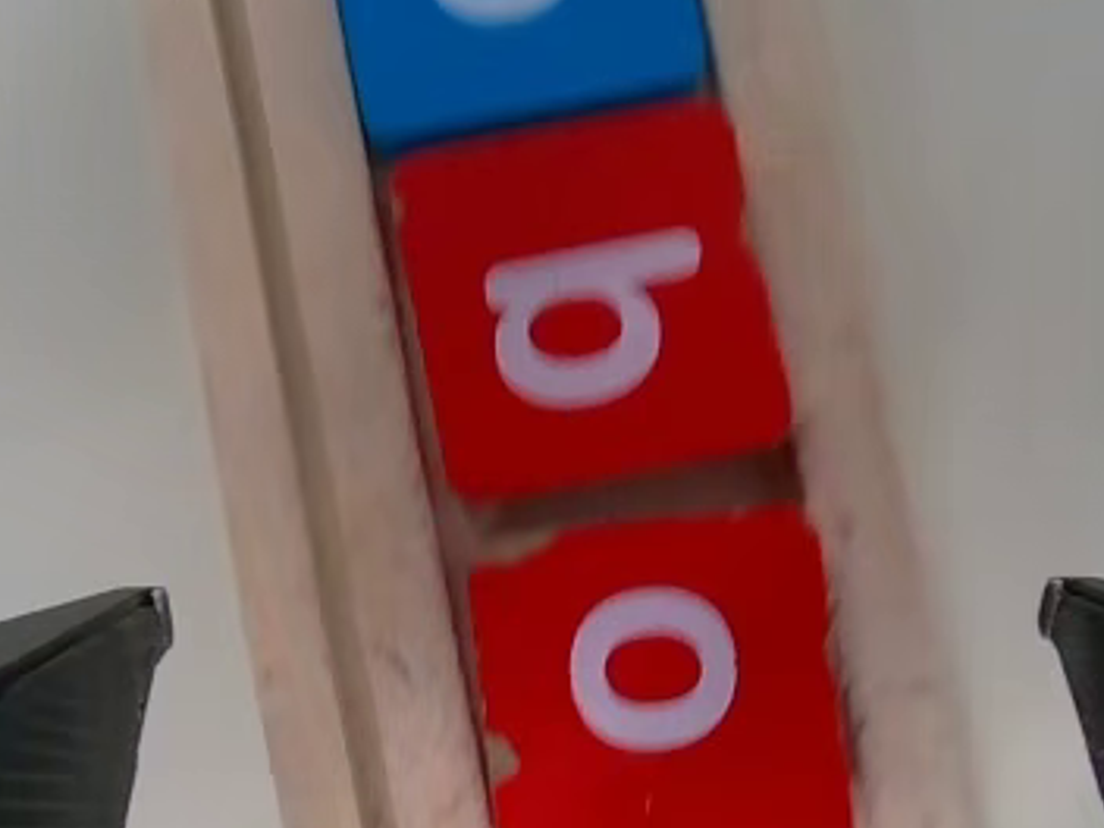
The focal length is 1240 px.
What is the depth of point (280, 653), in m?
0.12
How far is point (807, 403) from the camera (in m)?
0.12
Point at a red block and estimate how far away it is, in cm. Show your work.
Pixel: (657, 682)
Endpoints: (486, 720), (831, 676)
Size in the image = √((831 - 486)² + (720 - 676)²) = 348 px
True size ≈ 3.2 cm
Distance from the camera = focal length × true size / size in the image = 1240 × 3.2 / 348 = 11.4 cm
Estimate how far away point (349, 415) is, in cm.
12.2
